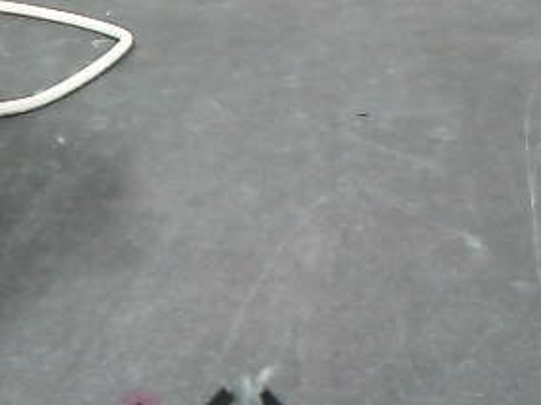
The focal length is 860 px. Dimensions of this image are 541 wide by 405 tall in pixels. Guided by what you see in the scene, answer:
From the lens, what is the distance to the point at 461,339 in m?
0.325

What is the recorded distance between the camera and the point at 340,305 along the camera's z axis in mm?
338

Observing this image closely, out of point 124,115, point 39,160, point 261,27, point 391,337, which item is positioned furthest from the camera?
point 261,27

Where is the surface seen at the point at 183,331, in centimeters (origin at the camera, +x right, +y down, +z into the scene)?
(-3.3, 4.9, 32.0)

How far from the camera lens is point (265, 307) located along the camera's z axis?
0.335m

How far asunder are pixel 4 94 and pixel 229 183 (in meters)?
0.159

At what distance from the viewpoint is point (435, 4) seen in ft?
2.166

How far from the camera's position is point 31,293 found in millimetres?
335

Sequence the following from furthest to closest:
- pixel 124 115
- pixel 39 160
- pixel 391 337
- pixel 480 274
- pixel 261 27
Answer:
1. pixel 261 27
2. pixel 124 115
3. pixel 39 160
4. pixel 480 274
5. pixel 391 337

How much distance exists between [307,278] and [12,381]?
0.124m

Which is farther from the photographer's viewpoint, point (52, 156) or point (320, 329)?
point (52, 156)

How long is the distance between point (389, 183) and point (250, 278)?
0.349ft

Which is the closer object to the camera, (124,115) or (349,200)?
(349,200)

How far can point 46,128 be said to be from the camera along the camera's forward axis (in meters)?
0.454

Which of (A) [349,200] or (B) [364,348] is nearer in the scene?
(B) [364,348]

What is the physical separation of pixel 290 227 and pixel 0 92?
20.5cm

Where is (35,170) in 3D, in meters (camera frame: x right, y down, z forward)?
(-0.114, -0.016, 0.416)

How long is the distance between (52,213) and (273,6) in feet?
1.017

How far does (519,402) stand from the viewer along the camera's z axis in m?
0.298

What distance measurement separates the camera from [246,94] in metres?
0.505

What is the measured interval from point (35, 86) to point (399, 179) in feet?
0.719

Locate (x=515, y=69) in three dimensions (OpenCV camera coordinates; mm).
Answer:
(157, -85, 558)

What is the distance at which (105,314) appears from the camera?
1.069 ft
